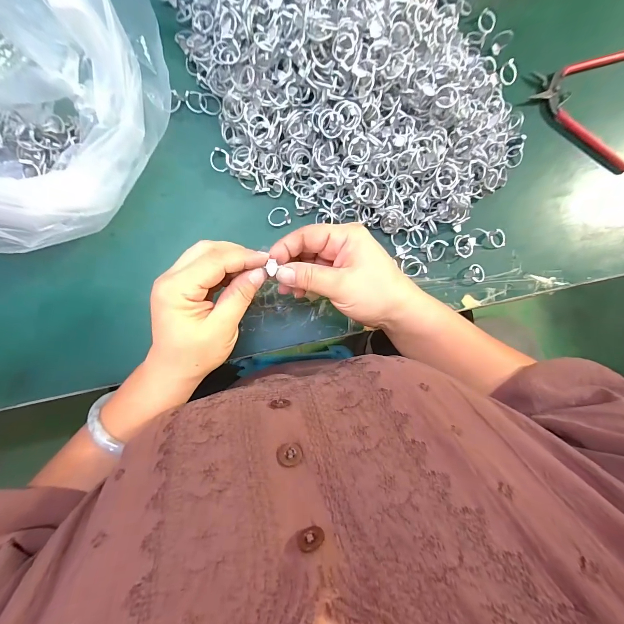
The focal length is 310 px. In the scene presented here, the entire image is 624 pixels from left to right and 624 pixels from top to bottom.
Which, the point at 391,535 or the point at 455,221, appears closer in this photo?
the point at 391,535

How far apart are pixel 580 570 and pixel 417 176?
11.74 inches

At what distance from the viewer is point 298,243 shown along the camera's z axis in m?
0.238

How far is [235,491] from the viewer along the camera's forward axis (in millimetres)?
153

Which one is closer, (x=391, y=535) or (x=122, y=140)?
(x=391, y=535)

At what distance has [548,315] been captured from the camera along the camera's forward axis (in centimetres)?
112.8

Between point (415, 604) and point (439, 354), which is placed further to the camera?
point (439, 354)

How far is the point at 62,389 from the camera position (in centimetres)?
28.6

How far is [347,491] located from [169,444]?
10.5 cm

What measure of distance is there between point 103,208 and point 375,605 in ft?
1.070

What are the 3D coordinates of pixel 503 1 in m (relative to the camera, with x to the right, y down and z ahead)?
(0.218, -0.353, 0.358)

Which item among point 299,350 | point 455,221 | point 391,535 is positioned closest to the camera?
point 391,535

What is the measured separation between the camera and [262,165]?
0.309 metres

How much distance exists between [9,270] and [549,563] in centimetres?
42.7

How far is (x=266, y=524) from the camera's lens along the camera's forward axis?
14.3 cm

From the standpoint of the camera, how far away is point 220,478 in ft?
0.519

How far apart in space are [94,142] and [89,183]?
0.107 ft

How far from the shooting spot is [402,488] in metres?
0.152

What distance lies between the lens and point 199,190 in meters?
0.321

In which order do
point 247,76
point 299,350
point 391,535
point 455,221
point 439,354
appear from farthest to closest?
point 299,350, point 455,221, point 247,76, point 439,354, point 391,535

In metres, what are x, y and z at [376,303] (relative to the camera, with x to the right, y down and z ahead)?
(0.048, -0.006, 0.230)

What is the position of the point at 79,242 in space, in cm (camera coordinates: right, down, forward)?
(-22.3, -6.6, 29.7)

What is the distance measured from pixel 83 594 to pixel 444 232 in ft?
1.210
